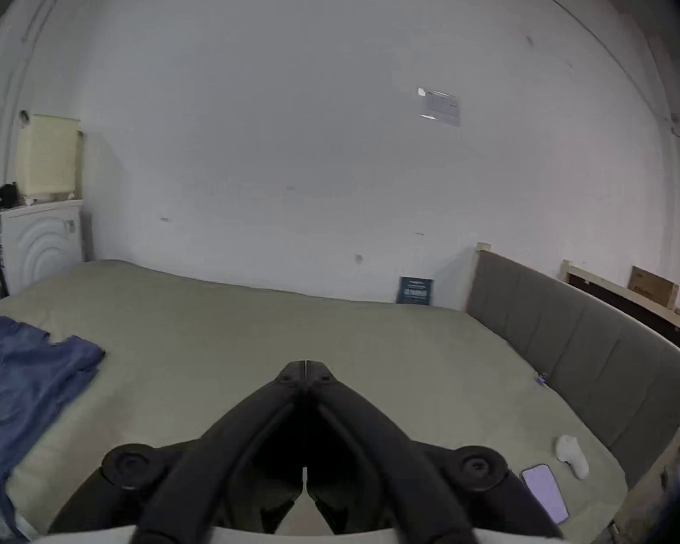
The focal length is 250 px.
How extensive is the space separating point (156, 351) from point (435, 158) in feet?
4.26

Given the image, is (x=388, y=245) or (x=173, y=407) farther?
(x=388, y=245)

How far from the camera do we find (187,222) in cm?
104.5

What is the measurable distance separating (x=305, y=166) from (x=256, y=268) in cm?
52.2

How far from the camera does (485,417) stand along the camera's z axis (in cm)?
47.9

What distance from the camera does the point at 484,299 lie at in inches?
39.57

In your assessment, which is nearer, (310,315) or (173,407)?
(173,407)

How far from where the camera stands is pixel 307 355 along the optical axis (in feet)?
2.23

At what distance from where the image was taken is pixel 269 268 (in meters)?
1.13

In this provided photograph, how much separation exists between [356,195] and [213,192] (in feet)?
2.18

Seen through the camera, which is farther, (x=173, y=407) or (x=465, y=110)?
(x=465, y=110)

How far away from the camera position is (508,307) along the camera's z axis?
83.7 centimetres

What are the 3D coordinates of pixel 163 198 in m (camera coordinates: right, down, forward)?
(-0.876, -0.361, 1.001)

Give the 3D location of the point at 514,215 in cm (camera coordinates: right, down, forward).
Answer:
(96.4, -28.5, 113.8)

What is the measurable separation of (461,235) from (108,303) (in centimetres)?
155.6

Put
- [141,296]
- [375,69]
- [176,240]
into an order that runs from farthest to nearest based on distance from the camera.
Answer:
[176,240]
[375,69]
[141,296]

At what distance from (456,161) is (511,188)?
378 mm

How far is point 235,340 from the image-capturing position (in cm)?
67.5

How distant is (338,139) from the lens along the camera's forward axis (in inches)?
39.18

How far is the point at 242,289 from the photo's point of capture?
3.444ft

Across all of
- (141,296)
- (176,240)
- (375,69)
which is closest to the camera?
(141,296)

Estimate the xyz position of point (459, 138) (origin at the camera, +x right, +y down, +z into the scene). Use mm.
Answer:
(599, -627, 1017)

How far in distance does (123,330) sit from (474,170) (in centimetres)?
156.2
